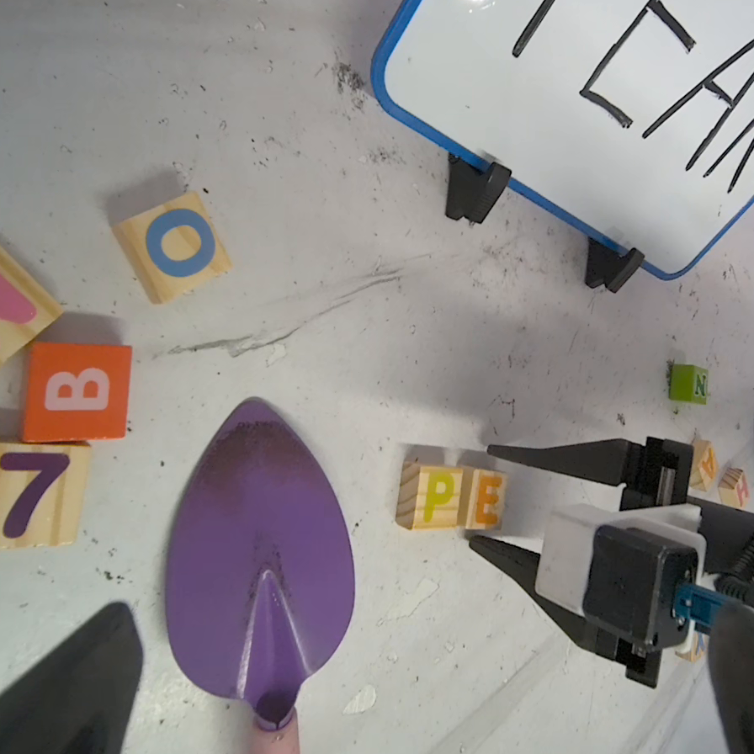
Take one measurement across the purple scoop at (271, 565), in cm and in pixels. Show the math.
True size ≈ 7.8 cm
Edge pixels: (176, 515), (352, 609)
Size in pixels = √((352 − 176)² + (609 − 515)²) = 200 px
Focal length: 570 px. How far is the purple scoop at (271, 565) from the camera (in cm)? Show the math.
Distance from the camera = focal length × true size ÷ size in pixels = 570 × 7.8 ÷ 200 = 22.2 cm
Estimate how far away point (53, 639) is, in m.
0.192
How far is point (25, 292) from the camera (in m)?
0.177
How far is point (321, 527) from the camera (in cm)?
23.3
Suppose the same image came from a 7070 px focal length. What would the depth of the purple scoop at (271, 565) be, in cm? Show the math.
Distance from the camera = focal length × true size ÷ size in pixels = 7070 × 7.8 ÷ 200 = 275.7 cm
